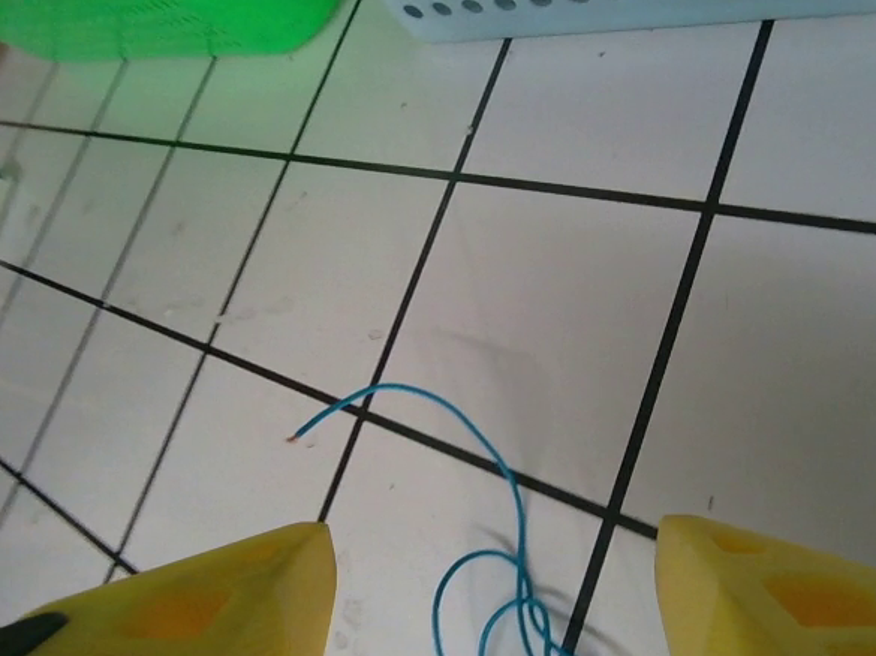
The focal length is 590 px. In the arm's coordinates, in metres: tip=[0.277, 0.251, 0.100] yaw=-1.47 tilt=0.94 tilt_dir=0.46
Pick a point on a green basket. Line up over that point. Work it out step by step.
Green basket: at (62, 12)
Going straight down, the gripper lands at: (628, 559)
Error right in the image ≈ -0.257 m
Error up in the image ≈ 0.281 m
Image right, in the arm's axes = (cos(yaw), sin(yaw)) = (cos(-1.47), sin(-1.47)) = (0.101, -0.995)
Image up, in the arm's axes = (-sin(yaw), cos(yaw)) = (0.995, 0.101)
Move = error right * image right + error up * image up = -0.257 * (0.101, -0.995) + 0.281 * (0.995, 0.101) = (0.254, 0.284) m
Goal = tip + move = (0.277, 0.251) + (0.254, 0.284) = (0.531, 0.535) m
Length of the move = sqrt(0.254^2 + 0.284^2) = 0.381 m
Lined up to begin with (within 0.02 m)? 0.381 >= 0.02, so no
